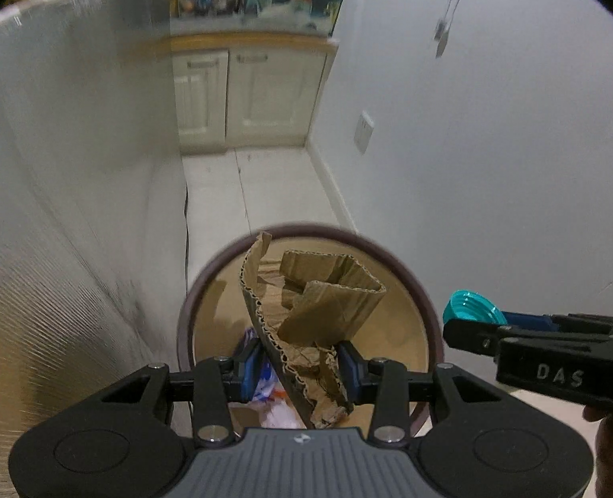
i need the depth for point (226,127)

Approximately 105.9 cm

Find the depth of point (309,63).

Approximately 91.9 cm

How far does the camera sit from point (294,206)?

Approximately 104.2 cm

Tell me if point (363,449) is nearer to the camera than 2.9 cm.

No

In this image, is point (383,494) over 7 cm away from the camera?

No

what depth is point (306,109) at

Approximately 109.5 cm

